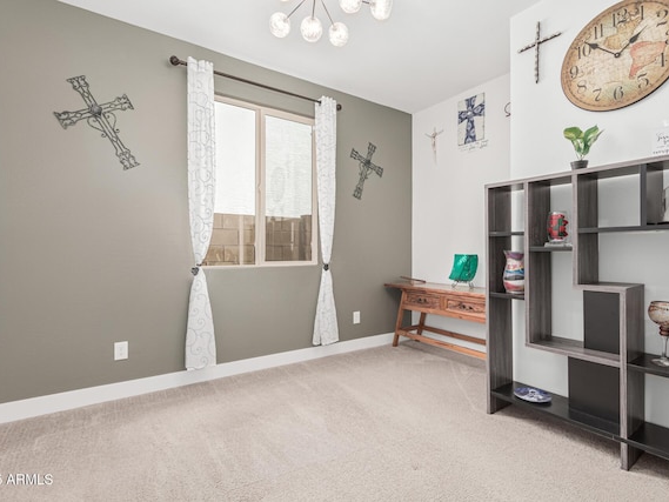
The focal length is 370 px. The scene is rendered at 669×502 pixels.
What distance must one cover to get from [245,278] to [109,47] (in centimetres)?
193

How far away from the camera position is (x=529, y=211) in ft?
6.90

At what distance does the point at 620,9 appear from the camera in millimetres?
2001

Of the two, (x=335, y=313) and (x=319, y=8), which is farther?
(x=335, y=313)

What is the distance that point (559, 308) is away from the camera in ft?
7.52

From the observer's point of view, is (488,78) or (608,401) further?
(488,78)

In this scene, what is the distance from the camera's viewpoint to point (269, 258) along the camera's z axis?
344 cm

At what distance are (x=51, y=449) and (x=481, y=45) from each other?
387cm

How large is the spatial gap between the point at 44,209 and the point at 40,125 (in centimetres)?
54

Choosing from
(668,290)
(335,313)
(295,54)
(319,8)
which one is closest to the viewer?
(668,290)

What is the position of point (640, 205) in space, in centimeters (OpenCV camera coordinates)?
(148, -22, 177)

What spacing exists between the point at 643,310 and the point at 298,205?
106 inches

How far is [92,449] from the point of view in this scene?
6.61ft

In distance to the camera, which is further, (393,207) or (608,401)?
(393,207)

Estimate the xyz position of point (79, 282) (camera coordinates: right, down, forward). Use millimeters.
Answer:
(-1715, 213, 2574)

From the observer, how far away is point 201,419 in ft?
7.75

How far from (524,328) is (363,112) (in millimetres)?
2736

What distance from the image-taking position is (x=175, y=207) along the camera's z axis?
2.92 meters

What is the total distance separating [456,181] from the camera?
3.87m

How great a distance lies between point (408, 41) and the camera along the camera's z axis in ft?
9.48

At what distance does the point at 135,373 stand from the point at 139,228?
105cm

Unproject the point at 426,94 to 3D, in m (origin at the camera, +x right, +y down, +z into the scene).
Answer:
(0.95, -1.62, 3.85)

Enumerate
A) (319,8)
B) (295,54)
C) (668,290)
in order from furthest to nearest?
(295,54), (319,8), (668,290)
